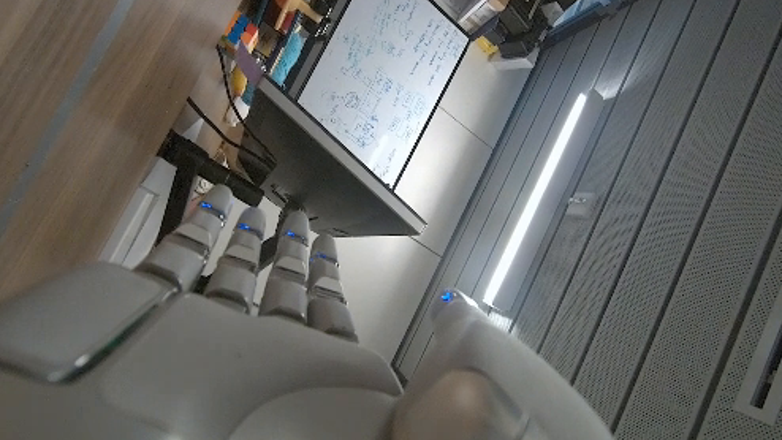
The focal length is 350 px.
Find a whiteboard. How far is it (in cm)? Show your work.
Location: (390, 57)
Opposite edges: (328, 41), (437, 100)
Apparent span = sqrt((437 - 328)^2 + (100 - 41)^2) = 124 px
Physical span: about 73.1 cm
Distance = focal length * physical span / apparent span = 350 * 73.1 / 124 = 206.3 cm
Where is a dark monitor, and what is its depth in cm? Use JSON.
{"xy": [320, 178], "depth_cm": 67.3}
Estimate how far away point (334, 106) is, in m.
2.03
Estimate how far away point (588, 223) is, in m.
1.65
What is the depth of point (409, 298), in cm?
252.5
